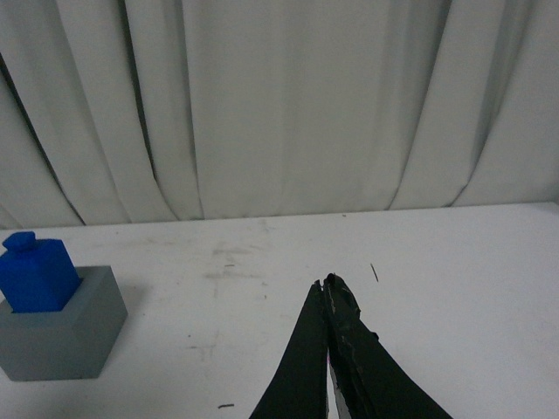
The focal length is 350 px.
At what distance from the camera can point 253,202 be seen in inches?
23.84

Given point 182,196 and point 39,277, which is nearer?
point 39,277

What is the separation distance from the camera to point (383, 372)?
6.6 cm

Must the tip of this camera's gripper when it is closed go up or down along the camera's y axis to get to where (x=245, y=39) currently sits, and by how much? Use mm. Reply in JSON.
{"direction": "up", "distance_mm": 245}

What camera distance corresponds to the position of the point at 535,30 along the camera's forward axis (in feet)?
1.467

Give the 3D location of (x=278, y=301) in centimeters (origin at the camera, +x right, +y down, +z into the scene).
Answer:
(-0.2, 11.4, 45.2)

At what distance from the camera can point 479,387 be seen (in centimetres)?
34.2

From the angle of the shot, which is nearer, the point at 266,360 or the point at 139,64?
the point at 266,360

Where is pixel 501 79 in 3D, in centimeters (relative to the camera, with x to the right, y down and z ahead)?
(31.8, -19.2, 49.3)

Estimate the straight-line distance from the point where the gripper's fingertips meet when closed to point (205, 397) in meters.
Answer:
0.300

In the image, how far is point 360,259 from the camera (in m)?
0.522

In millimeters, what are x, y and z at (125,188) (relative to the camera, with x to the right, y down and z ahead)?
(-250, -40, 562)

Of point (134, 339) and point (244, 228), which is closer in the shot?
point (134, 339)

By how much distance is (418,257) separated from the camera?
52.2 centimetres

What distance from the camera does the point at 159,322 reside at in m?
0.427

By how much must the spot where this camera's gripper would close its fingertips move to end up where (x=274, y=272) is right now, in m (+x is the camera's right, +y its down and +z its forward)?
(-0.015, 0.063, 0.402)

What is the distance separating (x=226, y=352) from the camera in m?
0.386

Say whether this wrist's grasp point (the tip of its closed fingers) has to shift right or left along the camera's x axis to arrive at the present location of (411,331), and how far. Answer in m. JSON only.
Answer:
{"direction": "right", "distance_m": 0.147}

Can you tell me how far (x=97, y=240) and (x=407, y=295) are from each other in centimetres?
49.7

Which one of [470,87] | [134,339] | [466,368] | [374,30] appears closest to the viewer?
[466,368]

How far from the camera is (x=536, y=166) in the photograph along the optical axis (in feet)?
1.924

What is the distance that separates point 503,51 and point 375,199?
281 mm

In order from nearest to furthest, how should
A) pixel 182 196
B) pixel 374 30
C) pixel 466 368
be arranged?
pixel 466 368
pixel 374 30
pixel 182 196

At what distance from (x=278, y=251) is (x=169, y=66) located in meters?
0.304

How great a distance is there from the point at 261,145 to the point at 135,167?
0.642 feet

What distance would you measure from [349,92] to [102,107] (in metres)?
0.341

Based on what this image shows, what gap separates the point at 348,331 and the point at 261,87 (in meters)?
0.450
